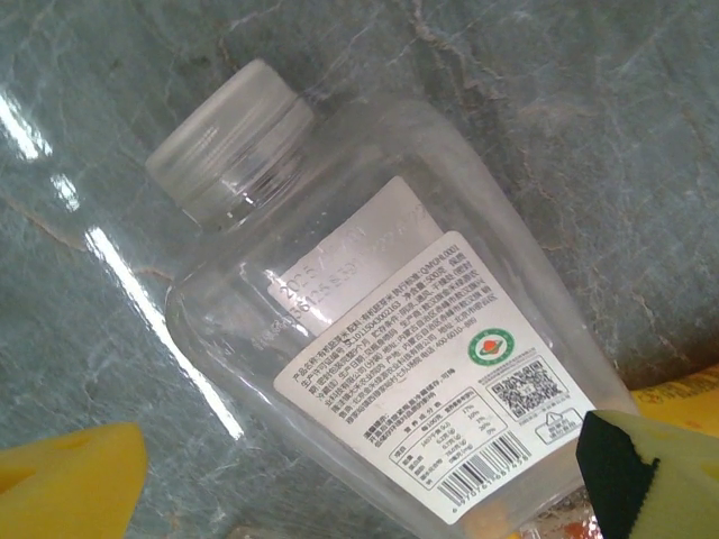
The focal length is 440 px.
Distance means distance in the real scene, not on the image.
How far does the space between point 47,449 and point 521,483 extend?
13.3cm

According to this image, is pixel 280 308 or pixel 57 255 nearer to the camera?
pixel 280 308

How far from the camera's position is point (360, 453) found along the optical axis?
124 millimetres

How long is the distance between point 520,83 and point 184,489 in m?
0.204

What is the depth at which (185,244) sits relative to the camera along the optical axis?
0.480 ft

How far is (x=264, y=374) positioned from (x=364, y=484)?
51mm

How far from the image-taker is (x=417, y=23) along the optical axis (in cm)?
13.2

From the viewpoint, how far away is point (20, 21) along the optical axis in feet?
0.382

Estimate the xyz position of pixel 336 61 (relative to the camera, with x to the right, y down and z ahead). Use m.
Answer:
(-0.005, -0.063, 0.132)

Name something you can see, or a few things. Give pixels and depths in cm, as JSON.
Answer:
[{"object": "flat-lying white-capped bottle", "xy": [371, 337], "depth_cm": 11.0}]

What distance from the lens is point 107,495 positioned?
0.272ft

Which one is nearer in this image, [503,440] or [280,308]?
[280,308]

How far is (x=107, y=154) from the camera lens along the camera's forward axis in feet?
0.433

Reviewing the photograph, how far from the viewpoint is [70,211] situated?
0.447 feet

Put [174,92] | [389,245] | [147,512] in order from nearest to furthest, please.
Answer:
[389,245] → [174,92] → [147,512]

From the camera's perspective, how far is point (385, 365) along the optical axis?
11.5 cm

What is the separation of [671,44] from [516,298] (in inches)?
4.35

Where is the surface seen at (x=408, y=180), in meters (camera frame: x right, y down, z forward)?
(0.012, -0.020, 0.097)
